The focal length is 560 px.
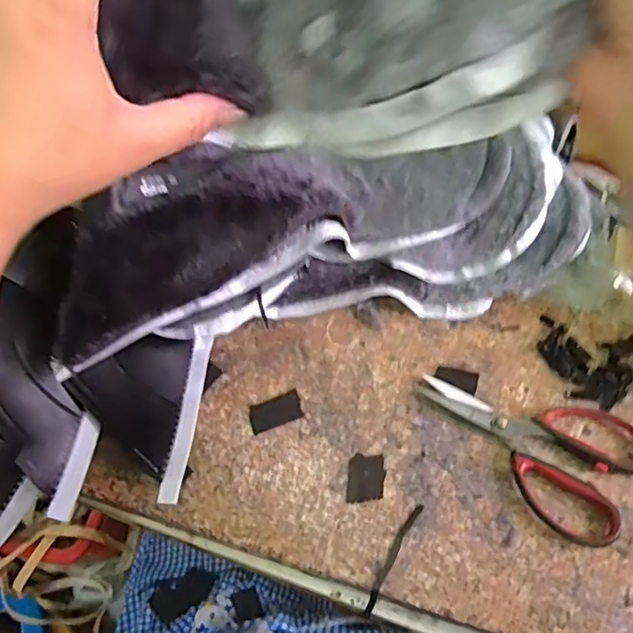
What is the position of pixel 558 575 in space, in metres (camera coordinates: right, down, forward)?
(0.180, 0.193, 0.386)

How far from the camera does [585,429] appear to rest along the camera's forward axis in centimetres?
45.1

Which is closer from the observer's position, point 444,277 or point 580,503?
point 580,503

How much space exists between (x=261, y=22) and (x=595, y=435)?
15.08 inches

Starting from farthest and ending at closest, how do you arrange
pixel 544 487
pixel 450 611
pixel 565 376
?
1. pixel 565 376
2. pixel 544 487
3. pixel 450 611

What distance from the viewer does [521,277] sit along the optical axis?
19.63 inches

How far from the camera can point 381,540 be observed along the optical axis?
40.9 cm

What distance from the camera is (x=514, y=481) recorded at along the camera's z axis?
428mm

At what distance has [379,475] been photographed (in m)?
0.436

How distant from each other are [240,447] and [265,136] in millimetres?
265

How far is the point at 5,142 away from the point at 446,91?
17.0 centimetres

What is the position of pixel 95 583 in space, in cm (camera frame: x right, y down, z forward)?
(-32.2, 39.2, 78.5)

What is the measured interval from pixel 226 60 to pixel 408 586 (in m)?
0.348

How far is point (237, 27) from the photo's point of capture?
0.271 metres

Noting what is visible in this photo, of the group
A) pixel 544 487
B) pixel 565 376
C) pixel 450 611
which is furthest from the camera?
pixel 565 376

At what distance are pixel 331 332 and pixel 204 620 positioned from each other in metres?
0.278

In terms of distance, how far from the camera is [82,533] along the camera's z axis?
2.250 ft

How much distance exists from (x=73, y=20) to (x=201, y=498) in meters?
0.330

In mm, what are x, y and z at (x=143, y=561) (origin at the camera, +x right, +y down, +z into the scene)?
(-171, 246, 537)

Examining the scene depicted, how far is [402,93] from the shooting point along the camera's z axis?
9.94 inches

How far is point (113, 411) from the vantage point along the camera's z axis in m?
0.474

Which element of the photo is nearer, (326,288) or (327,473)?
(327,473)
